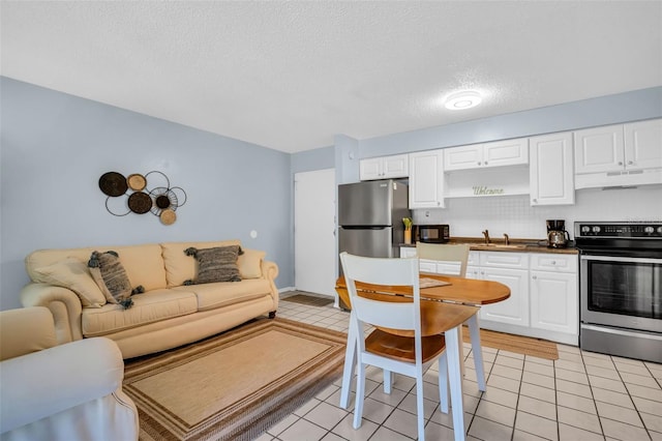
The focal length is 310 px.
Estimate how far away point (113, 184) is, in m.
3.223
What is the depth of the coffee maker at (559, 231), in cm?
326.6
